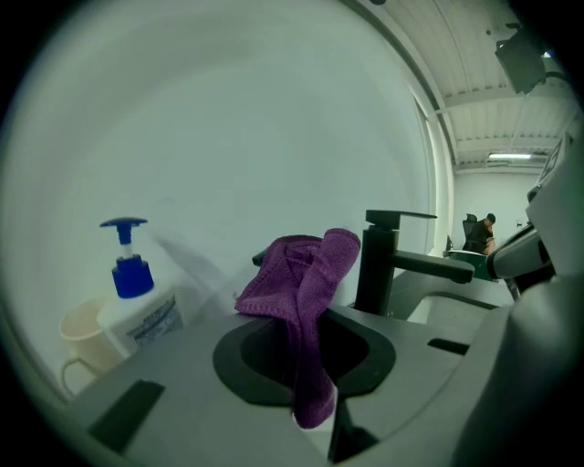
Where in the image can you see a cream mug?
[81, 333]

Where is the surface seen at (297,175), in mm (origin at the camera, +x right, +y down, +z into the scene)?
(5, -78, 175)

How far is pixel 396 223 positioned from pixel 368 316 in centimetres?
13.9

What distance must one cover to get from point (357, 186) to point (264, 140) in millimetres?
177

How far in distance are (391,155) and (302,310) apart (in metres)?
0.42

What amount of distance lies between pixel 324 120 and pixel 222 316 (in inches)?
12.68

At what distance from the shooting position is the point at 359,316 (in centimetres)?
7.1

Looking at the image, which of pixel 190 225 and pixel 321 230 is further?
pixel 321 230

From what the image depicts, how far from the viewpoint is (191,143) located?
11.0 cm

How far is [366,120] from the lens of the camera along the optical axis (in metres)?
0.24

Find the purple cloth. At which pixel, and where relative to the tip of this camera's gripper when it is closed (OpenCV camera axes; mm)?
(306,274), offset (0, -25, -14)

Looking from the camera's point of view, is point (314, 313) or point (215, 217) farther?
point (215, 217)

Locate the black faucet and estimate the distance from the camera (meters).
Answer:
(383, 264), 0.165 meters

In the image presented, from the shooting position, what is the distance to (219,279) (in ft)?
0.47

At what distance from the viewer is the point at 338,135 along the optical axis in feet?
0.66

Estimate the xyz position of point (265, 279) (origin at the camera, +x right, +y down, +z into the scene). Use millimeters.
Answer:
(-22, 34, 99)

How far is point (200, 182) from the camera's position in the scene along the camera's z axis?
0.400ft

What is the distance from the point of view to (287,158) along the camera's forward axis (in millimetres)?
165

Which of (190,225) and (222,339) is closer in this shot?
(222,339)

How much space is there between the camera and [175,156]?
0.344ft
